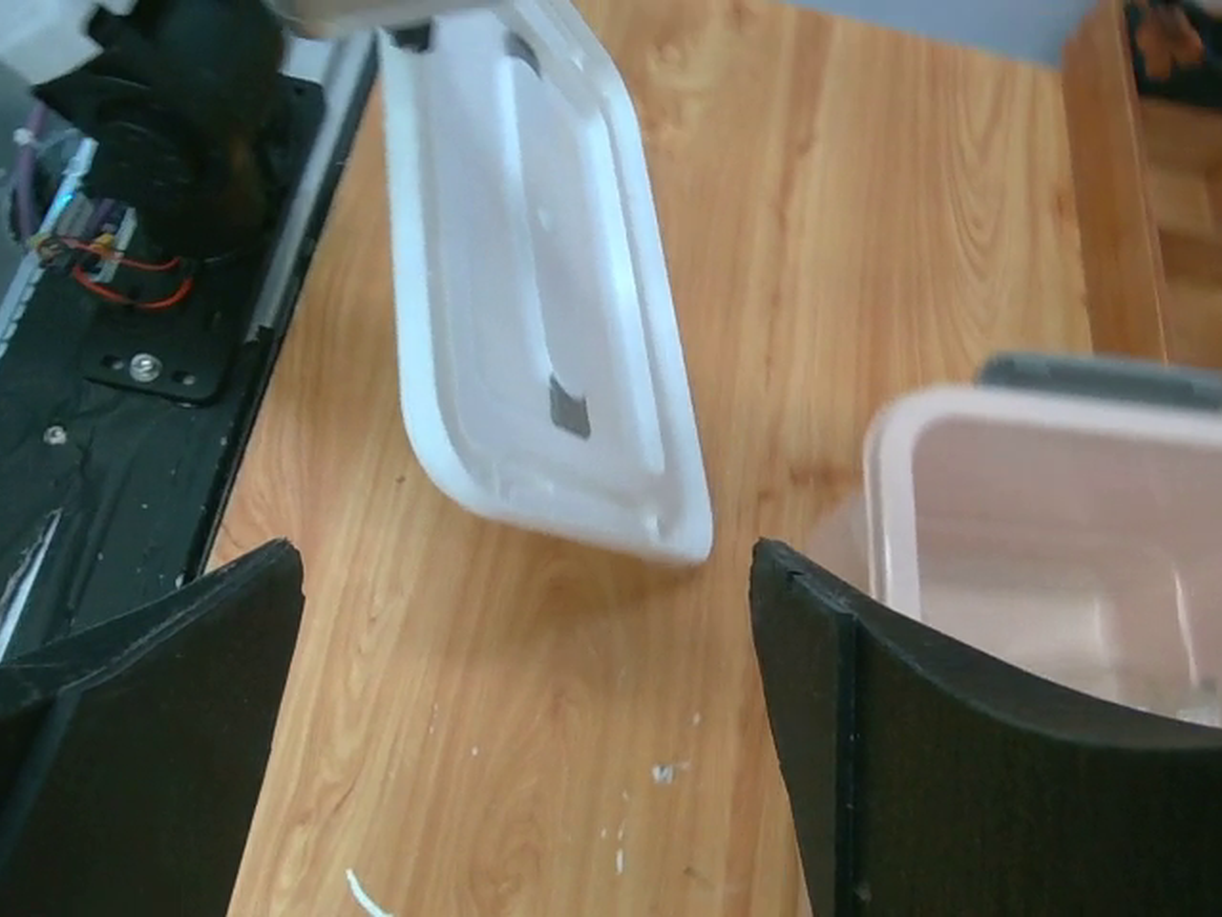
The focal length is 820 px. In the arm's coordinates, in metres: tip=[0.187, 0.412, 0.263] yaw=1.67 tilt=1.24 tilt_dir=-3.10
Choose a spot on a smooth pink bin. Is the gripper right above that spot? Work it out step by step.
Smooth pink bin: pixel (1123, 543)
Where the gripper would land: (463, 686)
Error right in the picture ≈ 0.296 m
Error up in the picture ≈ 0.061 m
Picture right, in the arm's axes = (cos(yaw), sin(yaw)) = (cos(1.67), sin(1.67)) = (-0.099, 0.995)
Picture up, in the arm's axes = (-sin(yaw), cos(yaw)) = (-0.995, -0.099)
Move = error right × picture right + error up × picture up = 0.296 × (-0.099, 0.995) + 0.061 × (-0.995, -0.099) = (-0.090, 0.288) m
Target = tip + move = (0.187, 0.412) + (-0.090, 0.288) = (0.097, 0.700) m
Length of the move = √((-0.090)² + 0.288²) = 0.302 m
Lined up (within 0.02 m)? 0.302 ≥ 0.02, so no
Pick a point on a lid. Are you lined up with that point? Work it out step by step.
Lid: pixel (512, 425)
Where the gripper would land: (463, 686)
Error right in the picture ≈ 0.008 m
Error up in the picture ≈ 0.075 m
Picture right, in the arm's axes = (cos(yaw), sin(yaw)) = (cos(1.67), sin(1.67)) = (-0.099, 0.995)
Picture up, in the arm's axes = (-sin(yaw), cos(yaw)) = (-0.995, -0.099)
Move = error right × picture right + error up × picture up = 0.008 × (-0.099, 0.995) + 0.075 × (-0.995, -0.099) = (-0.075, 0.001) m
Target = tip + move = (0.187, 0.412) + (-0.075, 0.001) = (0.112, 0.413) m
Length of the move = √((-0.075)² + 0.001²) = 0.075 m
Lined up (within 0.02 m)? 0.075 ≥ 0.02, so no
